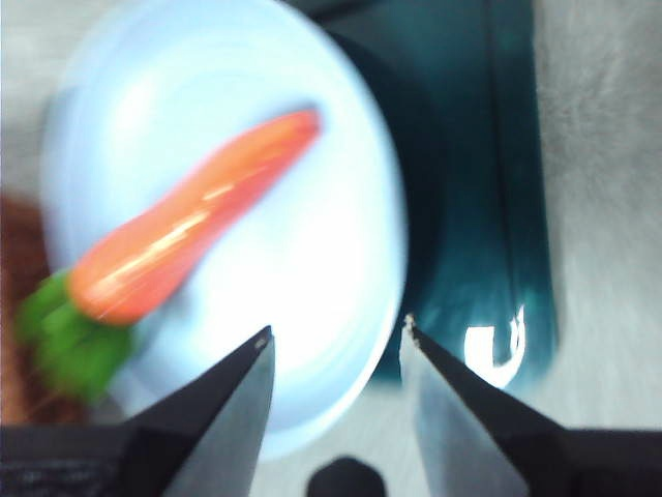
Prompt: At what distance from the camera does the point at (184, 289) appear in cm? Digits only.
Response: 25.4

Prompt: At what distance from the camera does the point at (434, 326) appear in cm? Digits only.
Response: 19.1

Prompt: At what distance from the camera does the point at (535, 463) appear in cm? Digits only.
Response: 6.4

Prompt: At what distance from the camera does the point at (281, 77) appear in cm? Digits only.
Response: 19.6

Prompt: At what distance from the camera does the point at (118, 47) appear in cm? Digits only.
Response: 21.8

